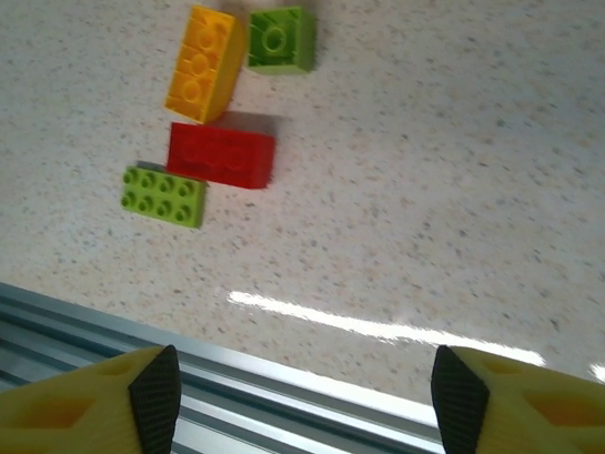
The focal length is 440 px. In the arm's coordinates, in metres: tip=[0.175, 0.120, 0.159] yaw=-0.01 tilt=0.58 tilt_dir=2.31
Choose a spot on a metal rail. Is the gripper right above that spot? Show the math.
Metal rail: pixel (254, 413)
Going straight down, the gripper lands at: (421, 259)
Gap right in the picture: about -0.107 m
Gap up in the picture: about -0.109 m
Picture right, in the arm's axes = (cos(yaw), sin(yaw)) = (cos(-0.01), sin(-0.01)) = (1.000, -0.010)
Picture up, in the arm's axes = (-sin(yaw), cos(yaw)) = (0.010, 1.000)
Move = gap right * picture right + gap up * picture up = -0.107 * (1.000, -0.010) + (-0.109) * (0.010, 1.000) = (-0.108, -0.108) m
Target = tip + move = (0.175, 0.120) + (-0.108, -0.108) = (0.067, 0.012) m
Distance to move = sqrt((-0.108)^2 + (-0.108)^2) = 0.153 m
Lined up (within 0.02 m)? 0.153 >= 0.02, so no
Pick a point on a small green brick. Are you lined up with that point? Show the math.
Small green brick: pixel (165, 197)
Going straight down, the gripper lands at: (421, 259)
Gap right in the picture: about -0.162 m
Gap up in the picture: about 0.033 m
Picture right, in the arm's axes = (cos(yaw), sin(yaw)) = (cos(-0.01), sin(-0.01)) = (1.000, -0.010)
Picture up, in the arm's axes = (-sin(yaw), cos(yaw)) = (0.010, 1.000)
Move = gap right * picture right + gap up * picture up = -0.162 * (1.000, -0.010) + 0.033 * (0.010, 1.000) = (-0.162, 0.035) m
Target = tip + move = (0.175, 0.120) + (-0.162, 0.035) = (0.013, 0.155) m
Distance to move = sqrt((-0.162)^2 + 0.035^2) = 0.166 m
Lined up (within 0.02 m)? 0.166 >= 0.02, so no
